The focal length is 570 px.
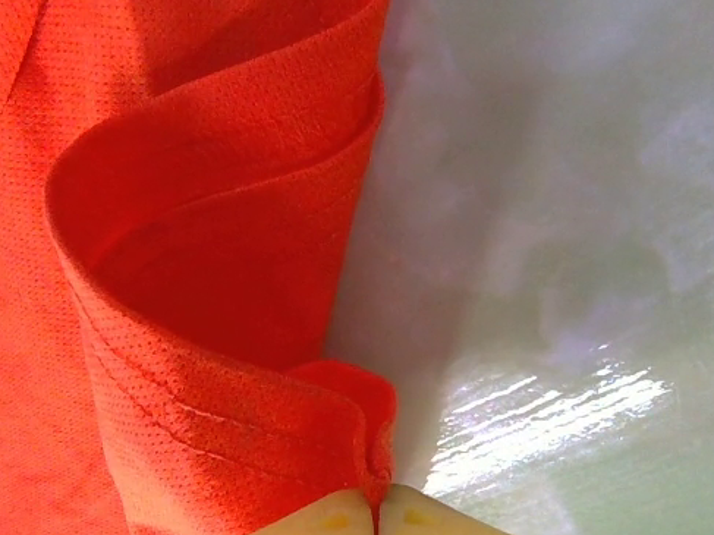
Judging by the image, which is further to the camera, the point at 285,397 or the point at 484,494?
the point at 484,494

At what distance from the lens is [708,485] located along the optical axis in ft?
0.34

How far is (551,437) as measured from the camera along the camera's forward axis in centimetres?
11.2

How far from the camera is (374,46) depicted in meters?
0.10

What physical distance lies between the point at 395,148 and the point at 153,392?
0.06 meters

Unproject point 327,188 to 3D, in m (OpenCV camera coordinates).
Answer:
(-0.005, -0.014, 0.105)

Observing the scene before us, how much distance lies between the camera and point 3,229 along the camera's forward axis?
0.14 meters

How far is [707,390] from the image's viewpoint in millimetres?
99

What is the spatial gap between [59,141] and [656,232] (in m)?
0.12

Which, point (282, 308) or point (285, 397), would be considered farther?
point (282, 308)

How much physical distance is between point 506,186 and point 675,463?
6.2 centimetres

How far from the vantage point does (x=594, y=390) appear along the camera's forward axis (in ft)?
0.35

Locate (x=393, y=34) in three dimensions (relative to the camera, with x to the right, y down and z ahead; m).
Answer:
(0.006, -0.040, 0.099)

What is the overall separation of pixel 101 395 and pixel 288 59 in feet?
0.22

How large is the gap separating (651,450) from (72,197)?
11.7 cm

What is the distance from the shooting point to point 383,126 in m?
0.10

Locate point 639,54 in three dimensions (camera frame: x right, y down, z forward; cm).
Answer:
(4.3, -3.3, 8.8)

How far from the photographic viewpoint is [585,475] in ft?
0.37

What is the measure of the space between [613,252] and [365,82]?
52 millimetres

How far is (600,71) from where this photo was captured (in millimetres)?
90
